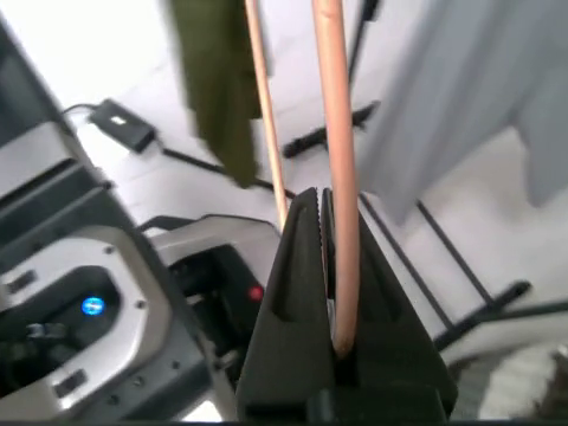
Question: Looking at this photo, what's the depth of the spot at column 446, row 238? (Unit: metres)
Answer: 1.14 meters

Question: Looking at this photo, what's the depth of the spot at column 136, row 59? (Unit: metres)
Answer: 1.35 meters

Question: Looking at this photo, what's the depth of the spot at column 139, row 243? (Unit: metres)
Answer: 0.38 meters

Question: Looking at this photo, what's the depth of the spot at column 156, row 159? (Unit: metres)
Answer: 1.23 meters

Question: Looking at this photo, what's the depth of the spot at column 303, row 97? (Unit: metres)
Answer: 1.32 meters

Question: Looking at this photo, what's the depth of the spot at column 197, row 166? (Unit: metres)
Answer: 1.22 meters

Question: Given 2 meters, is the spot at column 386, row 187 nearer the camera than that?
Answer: yes

